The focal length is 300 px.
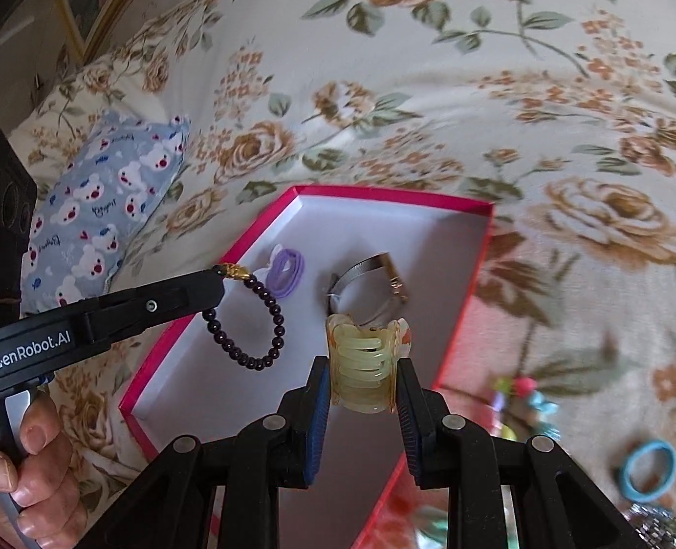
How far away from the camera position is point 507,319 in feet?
0.556

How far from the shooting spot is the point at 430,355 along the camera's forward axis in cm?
16.9

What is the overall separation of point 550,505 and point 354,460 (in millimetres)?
123

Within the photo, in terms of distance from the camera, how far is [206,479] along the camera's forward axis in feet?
0.199

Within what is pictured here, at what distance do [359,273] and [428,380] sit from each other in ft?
0.333

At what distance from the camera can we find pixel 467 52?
308 millimetres

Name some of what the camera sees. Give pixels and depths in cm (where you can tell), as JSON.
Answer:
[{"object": "blue hair tie", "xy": [647, 470]}, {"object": "blue bear-print pillow", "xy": [104, 216], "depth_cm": 46.7}, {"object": "dark beaded bracelet", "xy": [250, 324]}]

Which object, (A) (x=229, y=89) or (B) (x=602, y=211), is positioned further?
(A) (x=229, y=89)

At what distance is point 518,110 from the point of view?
306mm

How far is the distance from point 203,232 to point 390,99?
1.126ft

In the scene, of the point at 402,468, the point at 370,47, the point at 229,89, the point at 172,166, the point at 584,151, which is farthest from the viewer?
the point at 172,166

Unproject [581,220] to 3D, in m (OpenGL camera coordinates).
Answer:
(0.194, 0.047, -0.181)

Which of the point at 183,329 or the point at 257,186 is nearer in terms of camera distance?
the point at 183,329

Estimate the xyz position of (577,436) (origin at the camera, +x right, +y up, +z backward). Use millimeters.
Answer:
(123, -84, -101)

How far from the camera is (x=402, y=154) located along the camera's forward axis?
0.348m

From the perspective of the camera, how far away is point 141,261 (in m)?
0.470

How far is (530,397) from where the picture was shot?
0.127 meters

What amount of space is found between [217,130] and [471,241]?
0.531 metres
